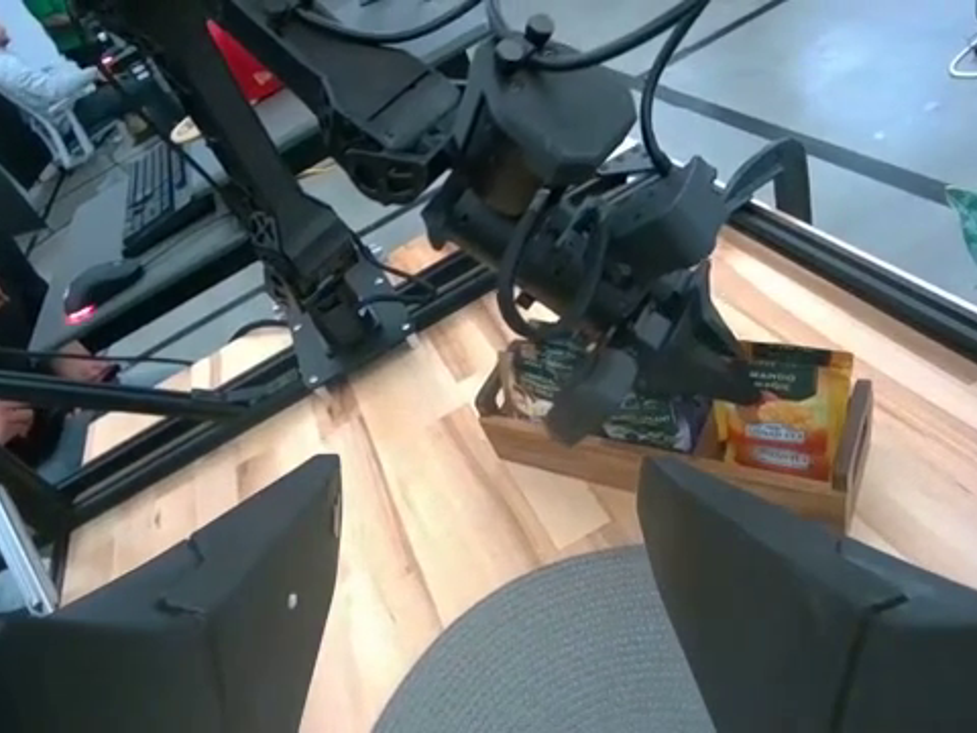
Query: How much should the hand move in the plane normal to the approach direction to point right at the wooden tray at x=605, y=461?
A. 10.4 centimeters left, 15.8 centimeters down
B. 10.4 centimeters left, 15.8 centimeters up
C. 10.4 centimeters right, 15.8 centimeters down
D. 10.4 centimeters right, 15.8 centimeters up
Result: C
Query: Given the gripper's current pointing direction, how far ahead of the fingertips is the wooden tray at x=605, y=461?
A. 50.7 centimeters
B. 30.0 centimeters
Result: B
